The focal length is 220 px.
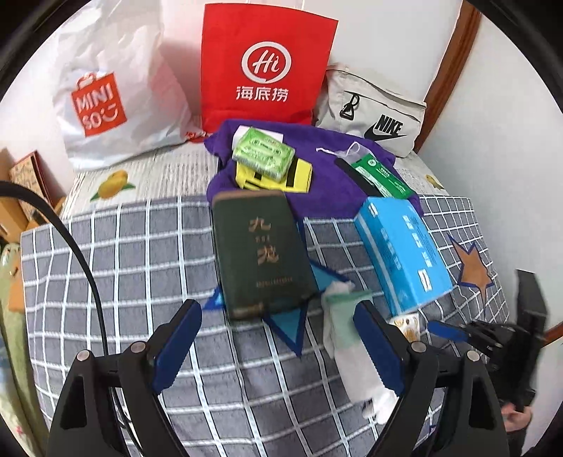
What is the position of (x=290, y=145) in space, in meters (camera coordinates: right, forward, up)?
(0.025, 0.388, 0.192)

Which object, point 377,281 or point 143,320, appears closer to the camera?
point 143,320

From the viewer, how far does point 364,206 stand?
281mm

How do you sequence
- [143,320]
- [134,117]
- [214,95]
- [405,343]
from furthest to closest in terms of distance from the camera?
[214,95], [134,117], [143,320], [405,343]

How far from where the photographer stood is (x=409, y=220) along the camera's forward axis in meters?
0.256

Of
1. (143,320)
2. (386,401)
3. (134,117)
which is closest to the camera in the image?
(386,401)

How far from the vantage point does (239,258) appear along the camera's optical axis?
180mm

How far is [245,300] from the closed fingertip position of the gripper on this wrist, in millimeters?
42

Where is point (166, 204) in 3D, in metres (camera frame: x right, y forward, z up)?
(-0.144, 0.249, 0.051)

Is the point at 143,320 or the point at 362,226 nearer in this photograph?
the point at 143,320

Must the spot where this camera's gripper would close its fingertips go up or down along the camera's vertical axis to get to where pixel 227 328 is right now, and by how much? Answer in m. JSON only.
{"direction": "down", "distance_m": 0.047}

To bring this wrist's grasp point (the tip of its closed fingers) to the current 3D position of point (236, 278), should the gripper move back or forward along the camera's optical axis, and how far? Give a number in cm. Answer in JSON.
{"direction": "forward", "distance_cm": 4.0}

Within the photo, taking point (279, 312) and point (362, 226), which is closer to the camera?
point (279, 312)

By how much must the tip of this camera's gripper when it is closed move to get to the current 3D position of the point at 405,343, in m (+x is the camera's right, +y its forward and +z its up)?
(0.052, -0.060, -0.006)

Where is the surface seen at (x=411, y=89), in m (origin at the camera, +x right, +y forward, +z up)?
(0.450, 0.480, 0.522)

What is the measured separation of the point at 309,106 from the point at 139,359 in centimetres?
45.8

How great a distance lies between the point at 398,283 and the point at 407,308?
32mm

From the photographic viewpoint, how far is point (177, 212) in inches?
9.81

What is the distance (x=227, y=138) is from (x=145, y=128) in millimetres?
144

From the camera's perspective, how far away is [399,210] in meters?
0.263

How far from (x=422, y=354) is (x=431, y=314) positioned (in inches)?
10.28

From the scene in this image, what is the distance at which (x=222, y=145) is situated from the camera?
307mm

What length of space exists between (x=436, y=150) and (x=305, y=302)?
0.775 m

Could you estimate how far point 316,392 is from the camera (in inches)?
7.06

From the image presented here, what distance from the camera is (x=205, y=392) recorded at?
159 mm

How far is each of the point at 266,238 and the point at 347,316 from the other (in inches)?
4.62

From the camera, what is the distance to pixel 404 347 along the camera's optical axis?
0.221 ft
